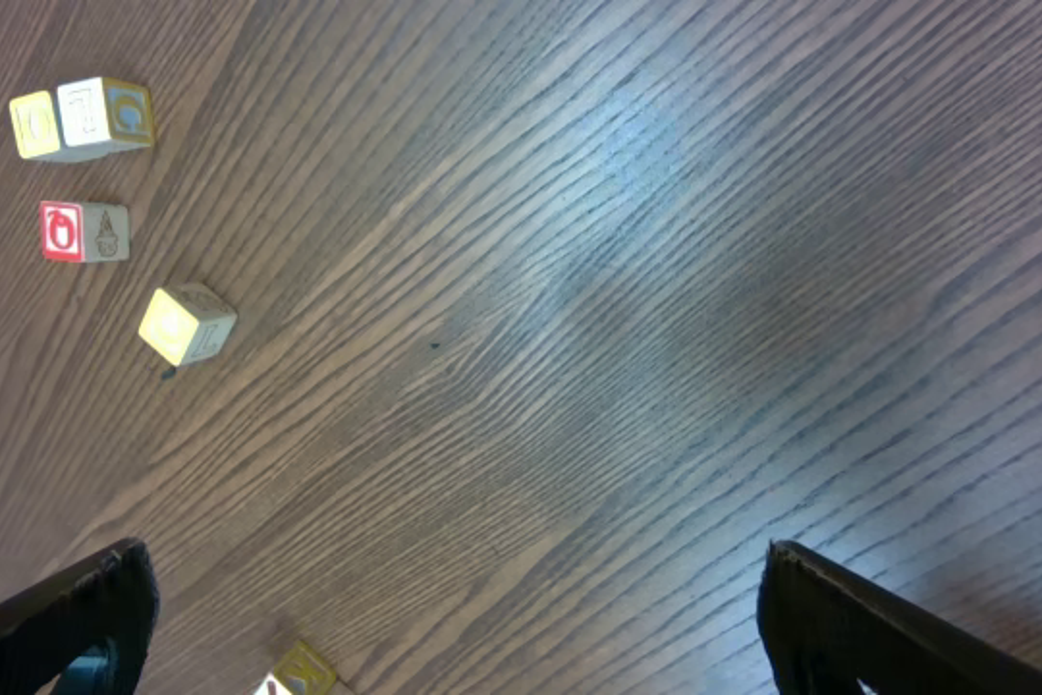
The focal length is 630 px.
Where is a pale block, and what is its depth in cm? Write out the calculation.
Location: (105, 105)
Edge pixels: (102, 79), (111, 151)
Span in pixels = √((111 - 102)² + (151 - 79)²) = 73 px
Physical span ≈ 3.4 cm
Distance from the camera = focal length · physical span / span in pixels = 630 · 3.4 / 73 = 29.3 cm
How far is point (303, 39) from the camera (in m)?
0.29
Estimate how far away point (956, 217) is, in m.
0.22
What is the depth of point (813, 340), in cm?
24.0
